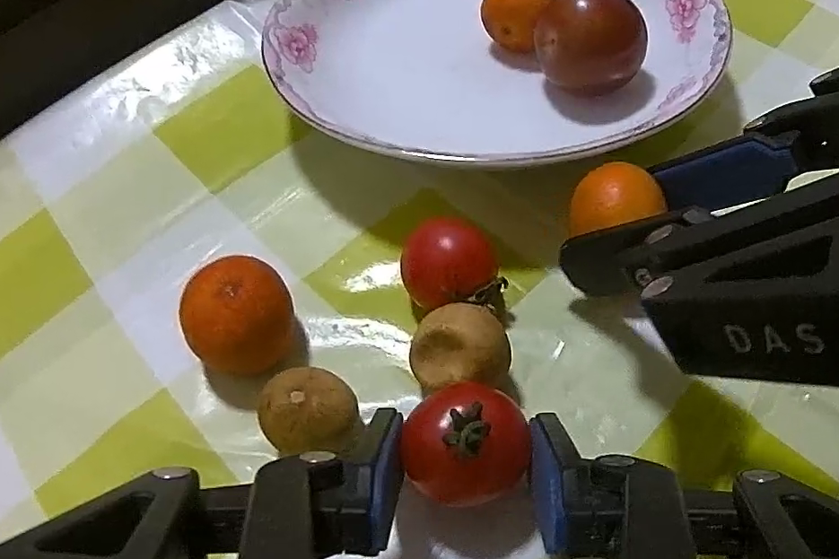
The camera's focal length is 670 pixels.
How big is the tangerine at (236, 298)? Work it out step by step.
Real size: about 3.4 cm
Edge pixels: (236, 256), (236, 374)
Size in the image = 374 - 256 = 118 px
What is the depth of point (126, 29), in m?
0.279
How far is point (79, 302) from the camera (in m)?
0.208
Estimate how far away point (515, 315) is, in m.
0.200
